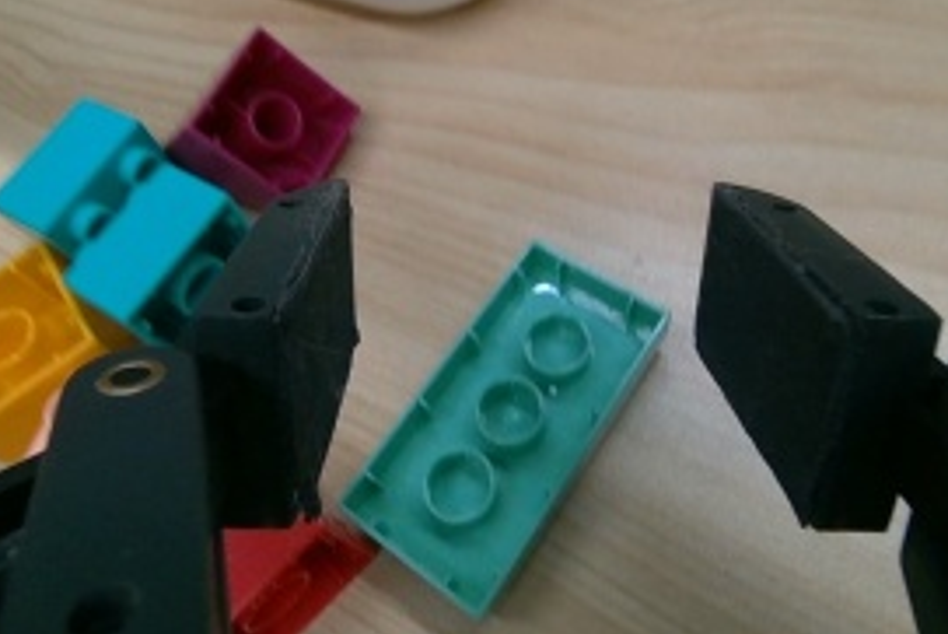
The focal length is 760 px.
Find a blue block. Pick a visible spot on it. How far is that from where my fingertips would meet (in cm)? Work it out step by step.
Where the fingertips would meet: at (527, 261), depth ≈ 11.2 cm
Blue block: at (96, 155), depth ≈ 16.3 cm
Ahead = object depth - fingertip depth = 16.3 - 11.2 = 5.1 cm
Right of the fingertips ≈ -8.9 cm
Down from the fingertips ≈ -2.0 cm
Total distance = √(ahead² + right² + down²) = √(5.1² + (-8.9)² + (-2.0)²) = 10.5 cm
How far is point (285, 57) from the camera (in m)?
0.18
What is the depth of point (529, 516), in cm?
13.4
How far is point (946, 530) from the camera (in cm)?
6.7
